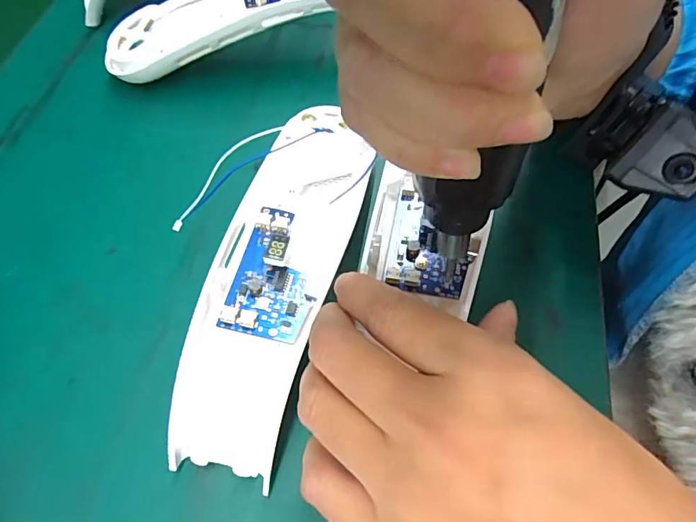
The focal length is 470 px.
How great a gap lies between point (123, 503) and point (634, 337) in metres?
0.236

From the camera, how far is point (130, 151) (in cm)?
28.0

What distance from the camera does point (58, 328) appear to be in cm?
22.4

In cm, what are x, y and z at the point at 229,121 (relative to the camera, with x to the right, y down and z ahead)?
(-7.7, -9.0, 30.2)

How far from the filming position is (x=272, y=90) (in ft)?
1.035

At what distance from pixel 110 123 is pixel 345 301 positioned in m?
0.215

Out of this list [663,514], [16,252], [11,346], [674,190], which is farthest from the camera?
[16,252]

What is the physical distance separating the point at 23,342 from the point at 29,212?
8.0 centimetres

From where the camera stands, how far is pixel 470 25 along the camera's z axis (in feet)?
0.289

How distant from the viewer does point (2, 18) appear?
4.050 ft

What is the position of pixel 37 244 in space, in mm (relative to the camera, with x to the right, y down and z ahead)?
(-168, -9, 249)

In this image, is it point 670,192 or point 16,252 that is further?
point 16,252

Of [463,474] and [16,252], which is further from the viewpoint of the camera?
[16,252]

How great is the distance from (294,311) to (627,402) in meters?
0.176

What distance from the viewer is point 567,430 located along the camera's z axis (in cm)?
11.2

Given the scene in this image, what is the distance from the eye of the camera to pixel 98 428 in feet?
0.663

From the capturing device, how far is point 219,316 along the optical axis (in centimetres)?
18.1

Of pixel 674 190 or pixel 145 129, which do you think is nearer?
pixel 674 190

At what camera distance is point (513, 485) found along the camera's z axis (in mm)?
110

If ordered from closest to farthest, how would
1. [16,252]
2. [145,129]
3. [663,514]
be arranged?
[663,514], [16,252], [145,129]

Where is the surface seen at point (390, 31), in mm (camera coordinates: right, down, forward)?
(8, -45, 93)

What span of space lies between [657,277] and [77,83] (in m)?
0.348

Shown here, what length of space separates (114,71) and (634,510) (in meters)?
0.330
